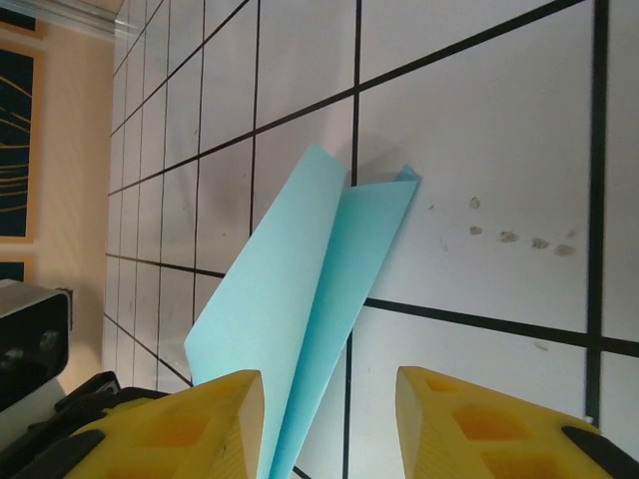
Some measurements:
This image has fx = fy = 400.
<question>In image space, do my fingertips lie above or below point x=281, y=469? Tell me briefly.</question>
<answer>The fingertips appear above point x=281, y=469 in the image.</answer>
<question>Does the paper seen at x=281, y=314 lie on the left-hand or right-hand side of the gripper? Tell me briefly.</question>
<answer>My answer: left.</answer>
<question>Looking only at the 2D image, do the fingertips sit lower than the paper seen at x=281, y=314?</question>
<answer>Yes.</answer>
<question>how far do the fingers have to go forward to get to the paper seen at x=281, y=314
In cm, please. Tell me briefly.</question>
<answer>Estimated 6.0 centimeters.</answer>
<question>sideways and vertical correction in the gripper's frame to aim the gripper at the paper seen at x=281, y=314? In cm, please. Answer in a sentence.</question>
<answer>It's 1.8 centimeters left and 2.3 centimeters down.</answer>
